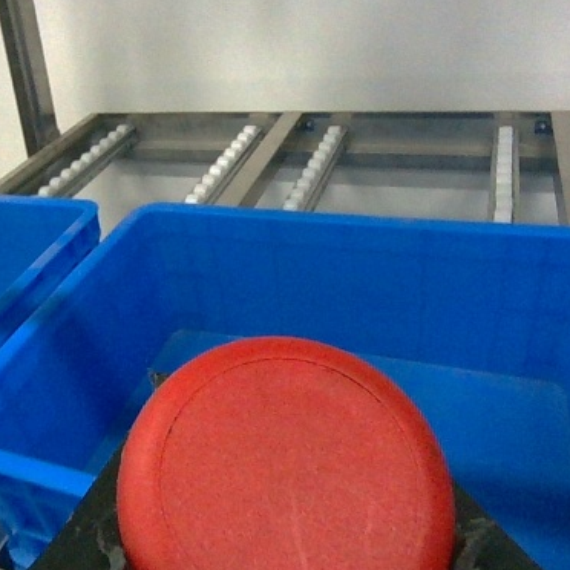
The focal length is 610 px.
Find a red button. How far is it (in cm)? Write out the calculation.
Location: (285, 501)
Edge pixels: (118, 482), (449, 482)
Span in pixels = 449 - 118 = 331 px
Real span ≈ 3.7 cm
Distance from the camera = focal length · real span / span in pixels = 610 · 3.7 / 331 = 6.8 cm
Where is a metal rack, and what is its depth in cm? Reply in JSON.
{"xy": [238, 149], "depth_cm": 115.0}
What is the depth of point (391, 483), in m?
0.066
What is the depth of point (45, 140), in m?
1.250
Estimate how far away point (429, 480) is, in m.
0.066
